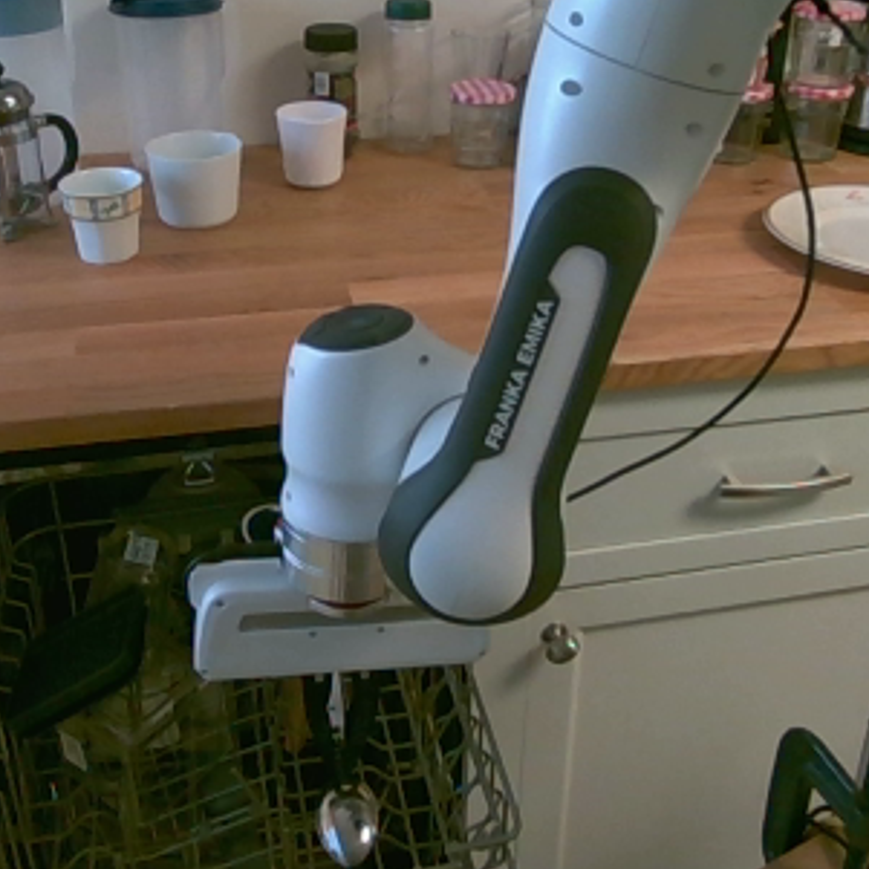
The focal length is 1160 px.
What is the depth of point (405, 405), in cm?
68.9
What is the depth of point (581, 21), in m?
0.59
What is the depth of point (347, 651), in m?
0.77
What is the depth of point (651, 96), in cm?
57.7
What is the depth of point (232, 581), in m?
0.74
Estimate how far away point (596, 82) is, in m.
0.58
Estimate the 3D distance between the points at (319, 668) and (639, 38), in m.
0.46
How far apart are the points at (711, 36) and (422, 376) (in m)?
0.25
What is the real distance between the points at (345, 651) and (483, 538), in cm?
21.8
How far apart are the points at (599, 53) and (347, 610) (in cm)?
38.5
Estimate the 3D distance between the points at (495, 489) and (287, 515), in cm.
17.6
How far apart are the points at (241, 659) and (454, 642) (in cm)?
14.3
